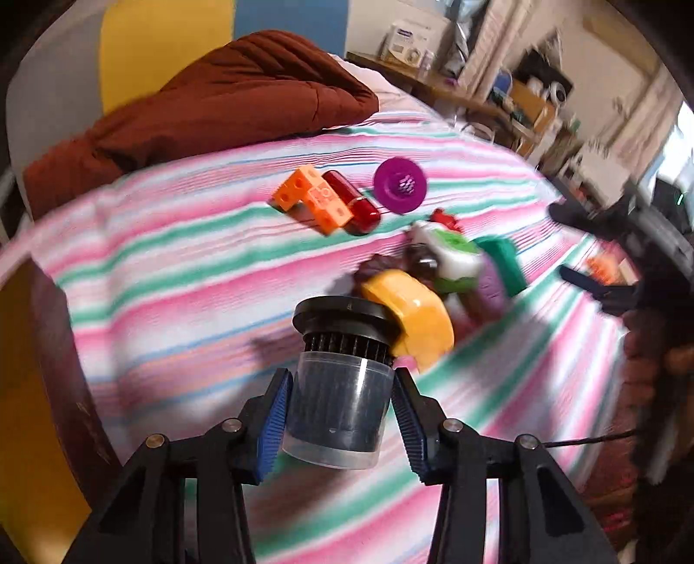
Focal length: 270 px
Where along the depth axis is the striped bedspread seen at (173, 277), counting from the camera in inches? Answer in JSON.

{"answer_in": 6.5}

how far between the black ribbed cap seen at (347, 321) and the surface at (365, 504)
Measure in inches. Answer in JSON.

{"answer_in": 4.5}

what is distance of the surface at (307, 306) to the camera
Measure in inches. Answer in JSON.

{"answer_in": 4.0}

